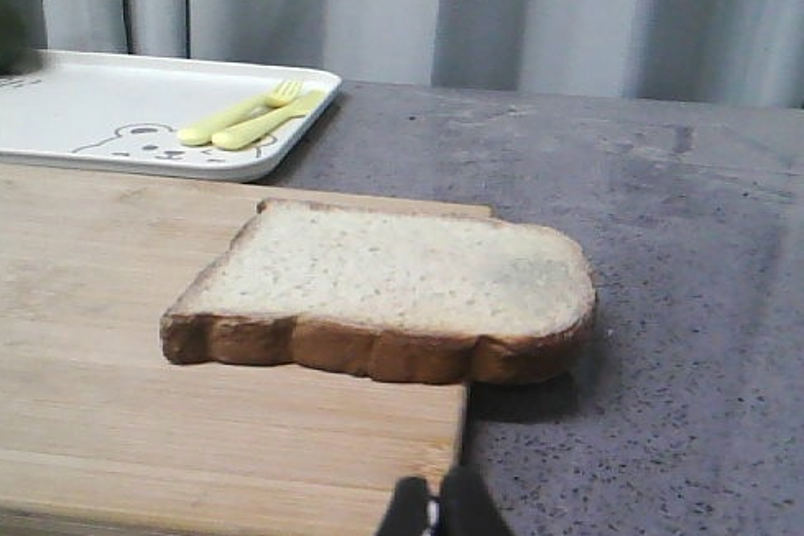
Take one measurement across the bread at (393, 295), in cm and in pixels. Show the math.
True size ≈ 13.4 cm
Opposite edges: (196, 278), (593, 313)
Apparent size = √((593 - 196)² + (313 - 278)²) = 399 px
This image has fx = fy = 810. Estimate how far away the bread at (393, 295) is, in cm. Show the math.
Distance from the camera = focal length × true size / apparent size = 810 × 13.4 / 399 = 27.2 cm
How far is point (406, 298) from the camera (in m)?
0.27
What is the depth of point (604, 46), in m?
0.71
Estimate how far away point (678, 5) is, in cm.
69.5
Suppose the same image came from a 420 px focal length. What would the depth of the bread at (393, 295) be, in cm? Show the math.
Distance from the camera = focal length × true size / apparent size = 420 × 13.4 / 399 = 14.1 cm
